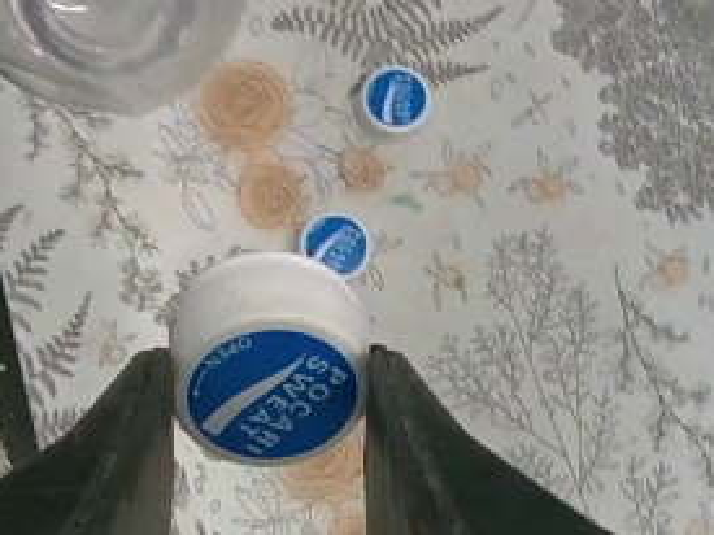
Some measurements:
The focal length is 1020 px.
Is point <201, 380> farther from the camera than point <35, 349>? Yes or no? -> No
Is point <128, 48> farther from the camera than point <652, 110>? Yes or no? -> No
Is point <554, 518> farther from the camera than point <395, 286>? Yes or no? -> No
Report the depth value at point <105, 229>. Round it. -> Roughly 0.41 m
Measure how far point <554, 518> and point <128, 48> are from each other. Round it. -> Roughly 0.12 m
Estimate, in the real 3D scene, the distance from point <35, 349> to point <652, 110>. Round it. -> Roughly 0.28 m
